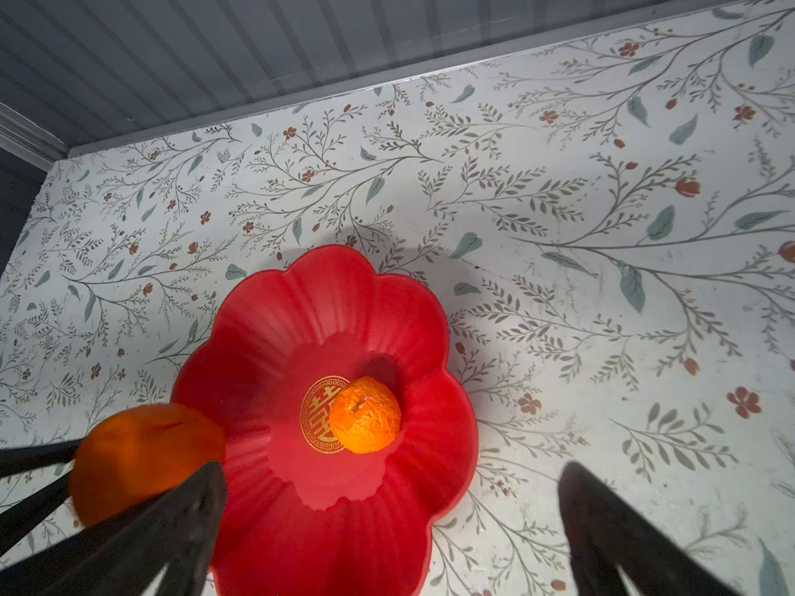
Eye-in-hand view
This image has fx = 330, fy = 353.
For a two-finger grasp, how wide is the orange fruit at x=365, y=408? Roughly is fine. Spell it out.

Two inches.

If you measured straight from the red flower-shaped fruit bowl at x=332, y=514 to the gold emblem at x=319, y=398 with a ruler, what would you get? Roughly is fine. Spell it out.

Three inches.

